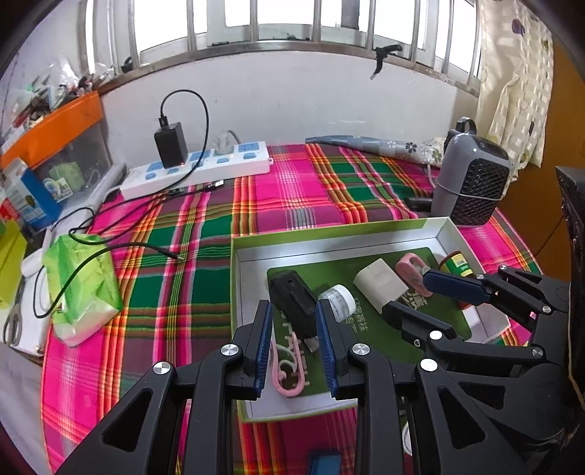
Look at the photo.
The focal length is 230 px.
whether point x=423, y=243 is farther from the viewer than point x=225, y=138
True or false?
False
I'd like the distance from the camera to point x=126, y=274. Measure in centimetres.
20.3 centimetres
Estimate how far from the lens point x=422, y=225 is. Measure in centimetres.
21.7 centimetres
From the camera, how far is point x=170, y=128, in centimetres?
26.5 centimetres
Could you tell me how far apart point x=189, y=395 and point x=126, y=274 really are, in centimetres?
20.6 centimetres
